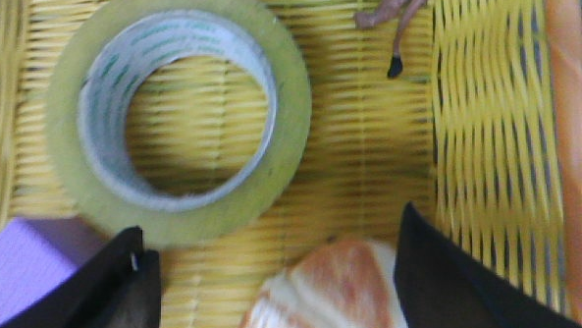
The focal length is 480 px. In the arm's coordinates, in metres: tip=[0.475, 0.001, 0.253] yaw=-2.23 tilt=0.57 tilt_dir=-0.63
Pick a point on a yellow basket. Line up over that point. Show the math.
Yellow basket: at (484, 98)
Where the gripper would land: (282, 245)
Offset right in the image: about 0.094 m
Offset up in the image: about 0.064 m
Image right, in the arm's axes = (cos(yaw), sin(yaw)) = (cos(-2.23), sin(-2.23)) = (-0.612, -0.790)
Image up, in the arm's axes = (-sin(yaw), cos(yaw)) = (0.790, -0.612)
Move = offset right * image right + offset up * image up = 0.094 * (-0.612, -0.790) + 0.064 * (0.790, -0.612) = (-0.007, -0.113) m
New position = tip + move = (0.475, 0.001) + (-0.007, -0.113) = (0.468, -0.112) m
Distance to move = sqrt((-0.007)^2 + (-0.113)^2) = 0.113 m
Lined up before moving (within 0.02 m)? 0.113 >= 0.02, so no
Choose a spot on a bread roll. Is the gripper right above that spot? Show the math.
Bread roll: at (323, 309)
Where the gripper would land: (282, 245)
Offset right in the image: about 0.016 m
Offset up in the image: about -0.023 m
Image right, in the arm's axes = (cos(yaw), sin(yaw)) = (cos(-2.23), sin(-2.23)) = (-0.612, -0.790)
Image up, in the arm's axes = (-sin(yaw), cos(yaw)) = (0.790, -0.612)
Move = offset right * image right + offset up * image up = 0.016 * (-0.612, -0.790) + (-0.023) * (0.790, -0.612) = (-0.028, 0.001) m
New position = tip + move = (0.475, 0.001) + (-0.028, 0.001) = (0.447, 0.002) m
Distance to move = sqrt((-0.028)^2 + 0.001^2) = 0.028 m
Lined up (within 0.02 m)? 0.028 >= 0.02, so no
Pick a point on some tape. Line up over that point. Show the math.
Tape: at (177, 108)
Where the gripper would land: (282, 245)
Offset right in the image: about -0.052 m
Offset up in the image: about 0.071 m
Image right, in the arm's axes = (cos(yaw), sin(yaw)) = (cos(-2.23), sin(-2.23)) = (-0.612, -0.790)
Image up, in the arm's axes = (-sin(yaw), cos(yaw)) = (0.790, -0.612)
Move = offset right * image right + offset up * image up = -0.052 * (-0.612, -0.790) + 0.071 * (0.790, -0.612) = (0.088, -0.002) m
New position = tip + move = (0.475, 0.001) + (0.088, -0.002) = (0.563, -0.001) m
Distance to move = sqrt(0.088^2 + (-0.002)^2) = 0.088 m
Lined up before moving (within 0.02 m)? 0.088 >= 0.02, so no
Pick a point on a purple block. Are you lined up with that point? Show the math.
Purple block: at (8, 280)
Where the gripper would land: (282, 245)
Offset right in the image: about -0.096 m
Offset up in the image: about -0.008 m
Image right, in the arm's axes = (cos(yaw), sin(yaw)) = (cos(-2.23), sin(-2.23)) = (-0.612, -0.790)
Image up, in the arm's axes = (-sin(yaw), cos(yaw)) = (0.790, -0.612)
Move = offset right * image right + offset up * image up = -0.096 * (-0.612, -0.790) + (-0.008) * (0.790, -0.612) = (0.052, 0.081) m
New position = tip + move = (0.475, 0.001) + (0.052, 0.081) = (0.527, 0.082) m
Distance to move = sqrt(0.052^2 + 0.081^2) = 0.096 m
Lined up (within 0.02 m)? 0.096 >= 0.02, so no
